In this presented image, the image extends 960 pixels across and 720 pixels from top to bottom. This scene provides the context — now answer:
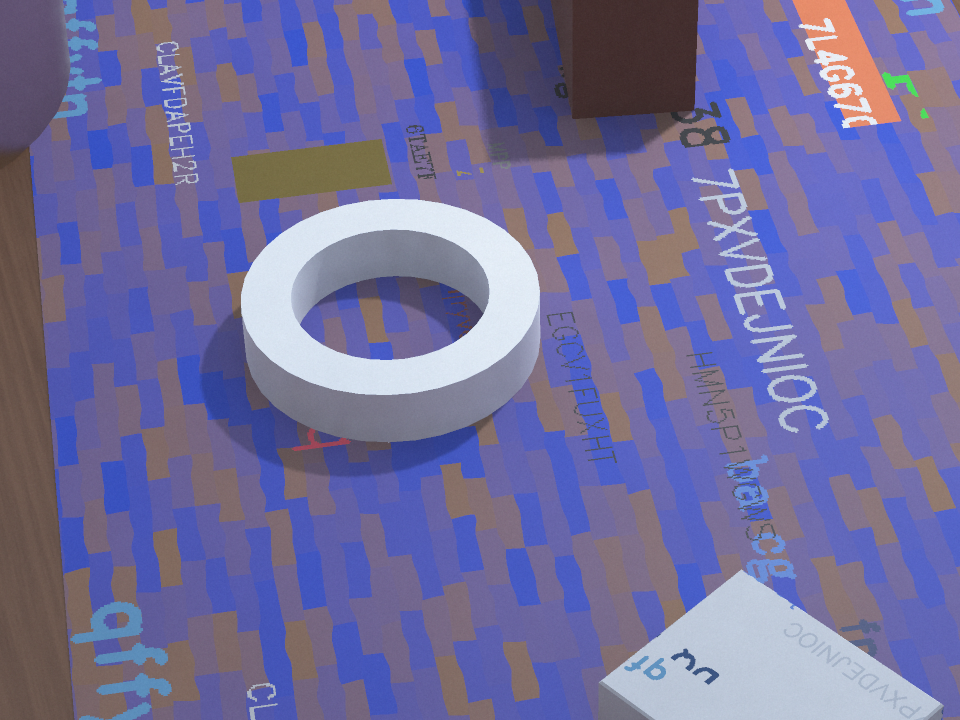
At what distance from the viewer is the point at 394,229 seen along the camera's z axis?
3.552 feet

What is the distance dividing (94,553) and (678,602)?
0.687 feet

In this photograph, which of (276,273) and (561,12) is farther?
(561,12)

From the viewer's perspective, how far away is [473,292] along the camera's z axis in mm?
1083

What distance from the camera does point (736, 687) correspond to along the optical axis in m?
0.898

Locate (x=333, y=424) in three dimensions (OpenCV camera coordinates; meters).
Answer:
(-0.054, 0.024, 1.028)

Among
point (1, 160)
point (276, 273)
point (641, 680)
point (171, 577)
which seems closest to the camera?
point (641, 680)

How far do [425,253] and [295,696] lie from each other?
0.221 meters

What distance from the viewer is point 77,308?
1.089 metres

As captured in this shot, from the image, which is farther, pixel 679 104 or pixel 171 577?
pixel 679 104

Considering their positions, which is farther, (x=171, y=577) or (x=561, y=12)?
(x=561, y=12)

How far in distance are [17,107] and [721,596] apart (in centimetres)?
39.7

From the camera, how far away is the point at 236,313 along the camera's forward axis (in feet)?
3.558

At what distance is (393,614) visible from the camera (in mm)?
964

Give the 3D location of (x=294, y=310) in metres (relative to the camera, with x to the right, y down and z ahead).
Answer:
(-0.072, -0.019, 1.066)

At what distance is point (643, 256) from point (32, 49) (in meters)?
0.269

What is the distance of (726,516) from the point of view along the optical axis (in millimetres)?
996

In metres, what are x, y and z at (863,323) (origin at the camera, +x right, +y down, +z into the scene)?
(0.149, -0.014, 1.072)

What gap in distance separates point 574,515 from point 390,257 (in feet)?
0.498

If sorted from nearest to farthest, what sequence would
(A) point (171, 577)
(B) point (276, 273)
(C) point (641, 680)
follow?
1. (C) point (641, 680)
2. (A) point (171, 577)
3. (B) point (276, 273)

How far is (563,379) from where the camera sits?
105.2 cm

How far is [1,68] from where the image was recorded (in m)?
1.128

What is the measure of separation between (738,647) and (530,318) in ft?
0.603
